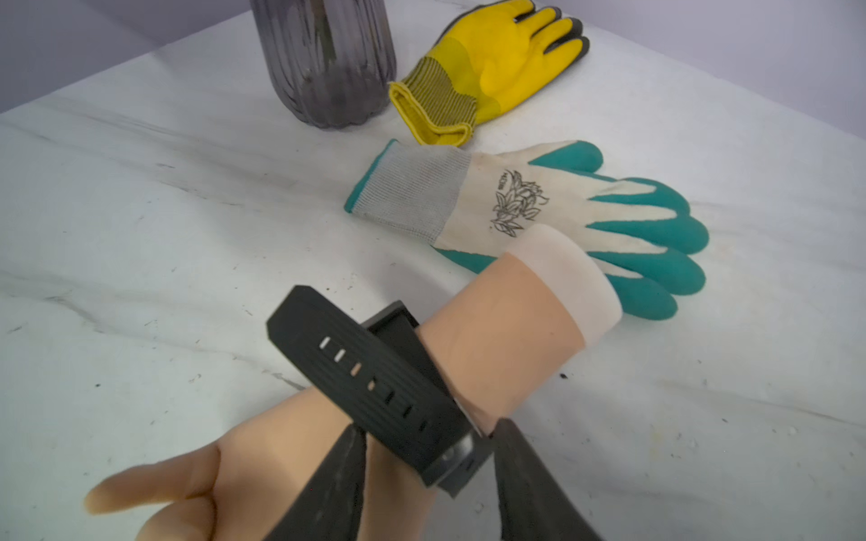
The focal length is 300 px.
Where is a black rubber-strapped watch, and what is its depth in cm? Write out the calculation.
Pixel: (371, 369)
Endpoints: (295, 286), (484, 461)
Span in pixels = sqrt((484 - 295)^2 + (461 - 286)^2) = 258 px
Physical span ≈ 8.6 cm
Depth = focal length * physical span / span in pixels = 300 * 8.6 / 258 = 10.0 cm
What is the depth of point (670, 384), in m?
0.165
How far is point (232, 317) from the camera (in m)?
0.181
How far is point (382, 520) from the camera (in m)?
0.099
